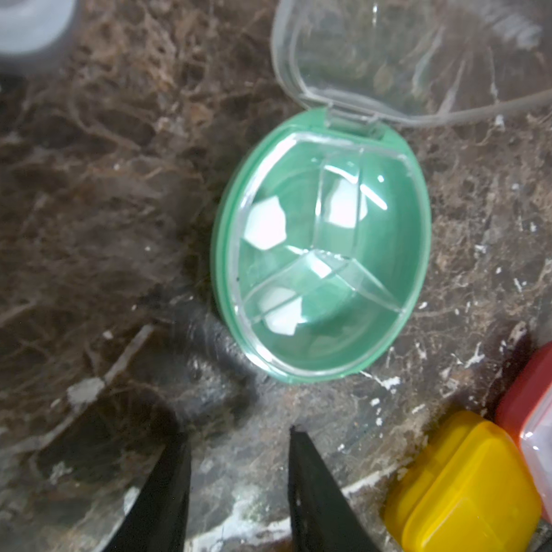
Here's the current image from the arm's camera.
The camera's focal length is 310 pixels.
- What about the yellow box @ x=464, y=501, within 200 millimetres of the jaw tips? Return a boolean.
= true
